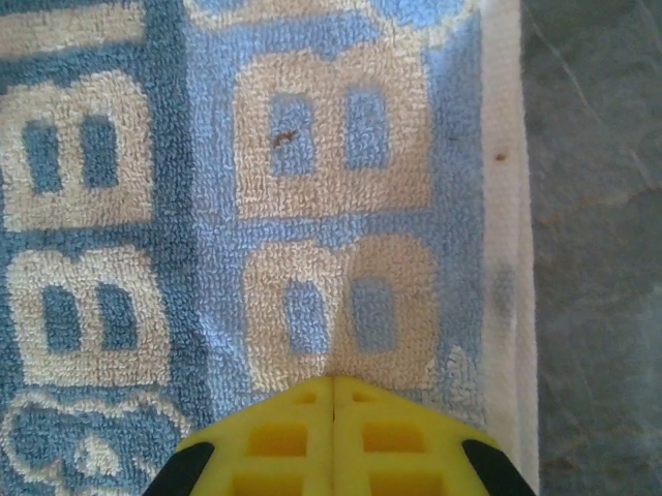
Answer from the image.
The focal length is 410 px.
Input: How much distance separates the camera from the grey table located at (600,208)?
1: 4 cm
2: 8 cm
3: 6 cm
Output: 2
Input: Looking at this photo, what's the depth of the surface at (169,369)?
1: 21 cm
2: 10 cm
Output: 2
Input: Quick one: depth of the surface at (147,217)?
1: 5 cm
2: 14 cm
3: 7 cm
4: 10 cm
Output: 4
